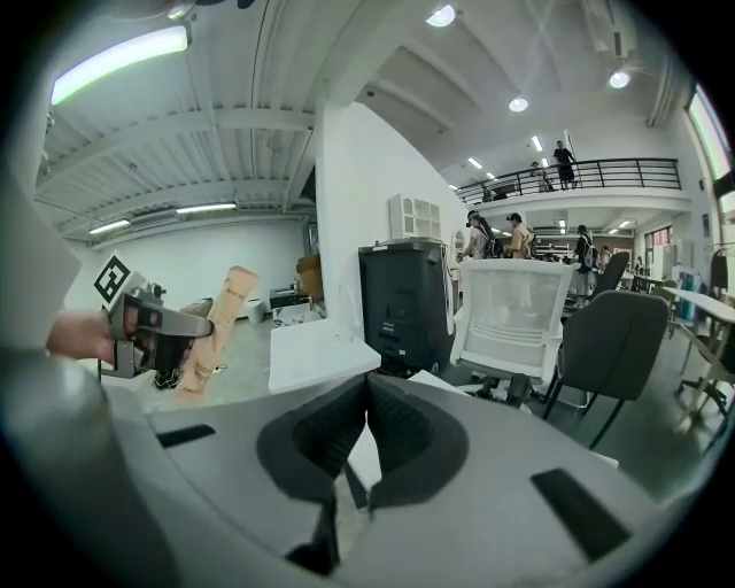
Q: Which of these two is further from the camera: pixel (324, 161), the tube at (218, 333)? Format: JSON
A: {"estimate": "pixel (324, 161)"}
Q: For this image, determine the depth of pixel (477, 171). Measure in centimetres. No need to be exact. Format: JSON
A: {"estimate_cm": 460}
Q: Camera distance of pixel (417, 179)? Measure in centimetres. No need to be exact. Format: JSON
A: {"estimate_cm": 270}
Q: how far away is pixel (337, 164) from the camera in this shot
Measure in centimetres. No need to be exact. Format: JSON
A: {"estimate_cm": 112}
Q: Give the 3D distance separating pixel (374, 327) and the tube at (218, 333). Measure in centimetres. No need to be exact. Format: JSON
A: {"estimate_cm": 121}
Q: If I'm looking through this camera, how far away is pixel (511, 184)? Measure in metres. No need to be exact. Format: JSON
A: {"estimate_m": 3.88}
